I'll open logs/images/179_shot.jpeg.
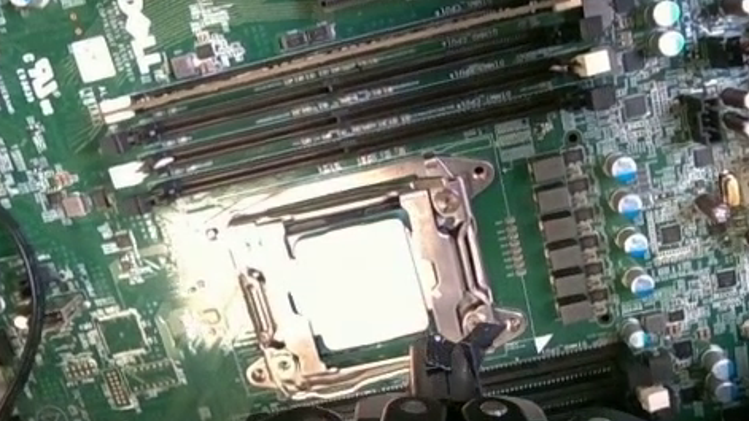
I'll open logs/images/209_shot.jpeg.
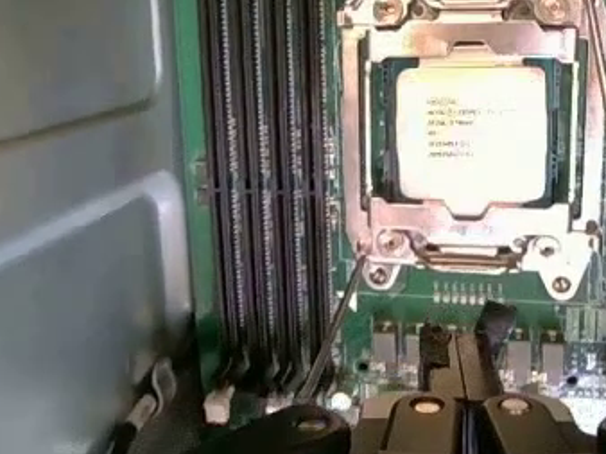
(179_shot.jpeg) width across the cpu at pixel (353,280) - 4.3cm
